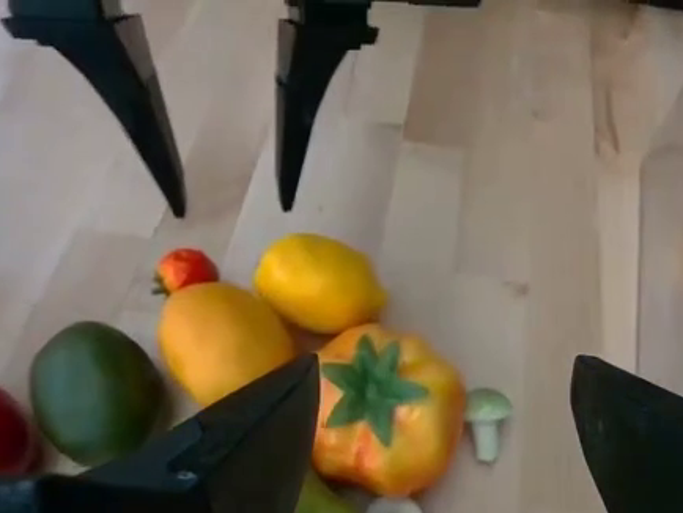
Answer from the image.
Operator: Quick one: depth of the orange pepper located at (384,405)? Answer in a sentence.
Robot: The depth is 217 mm.
Operator: Need to know: does aligning with the orange pepper located at (384,405) require a leftward move of the jaws?
Robot: yes
Operator: How much up-down offset separates the orange pepper located at (384,405) from the TCP's approach line in the tool frame? Tell me briefly.
Robot: 66 mm down.
